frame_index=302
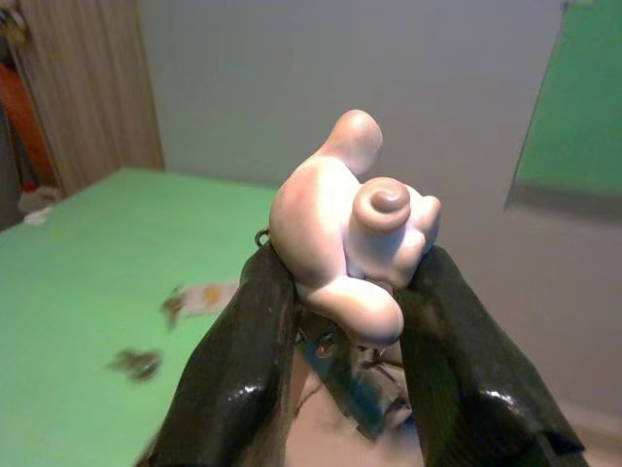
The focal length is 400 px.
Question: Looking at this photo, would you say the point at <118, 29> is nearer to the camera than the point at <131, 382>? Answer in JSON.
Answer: {"answer": false}

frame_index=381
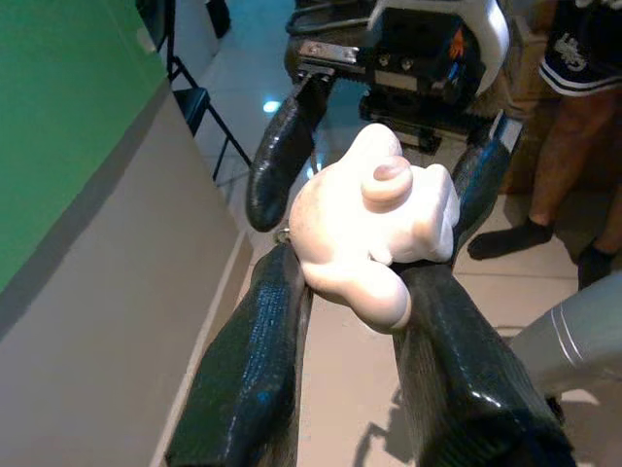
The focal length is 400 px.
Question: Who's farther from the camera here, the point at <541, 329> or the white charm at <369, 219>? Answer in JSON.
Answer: {"answer": "point at <541, 329>"}

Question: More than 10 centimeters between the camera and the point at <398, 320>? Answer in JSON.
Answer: {"answer": false}

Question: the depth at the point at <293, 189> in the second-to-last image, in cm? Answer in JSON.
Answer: {"answer_cm": 8.3}

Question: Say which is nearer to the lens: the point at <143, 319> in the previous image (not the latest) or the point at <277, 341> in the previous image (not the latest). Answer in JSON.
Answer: {"answer": "point at <277, 341> in the previous image (not the latest)"}

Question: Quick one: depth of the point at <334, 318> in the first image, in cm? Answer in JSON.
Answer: {"answer_cm": 7.6}

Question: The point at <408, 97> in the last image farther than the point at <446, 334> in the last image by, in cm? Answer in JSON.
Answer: {"answer_cm": 9.8}

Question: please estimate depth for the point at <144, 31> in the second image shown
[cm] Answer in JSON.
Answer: {"answer_cm": 73.1}

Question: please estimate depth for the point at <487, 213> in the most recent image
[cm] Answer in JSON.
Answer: {"answer_cm": 13.7}

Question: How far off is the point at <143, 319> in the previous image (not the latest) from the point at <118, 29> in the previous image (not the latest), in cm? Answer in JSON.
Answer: {"answer_cm": 66.5}

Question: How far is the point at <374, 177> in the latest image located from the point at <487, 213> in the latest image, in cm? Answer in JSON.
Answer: {"answer_cm": 7.0}

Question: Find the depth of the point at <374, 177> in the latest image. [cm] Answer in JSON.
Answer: {"answer_cm": 8.6}

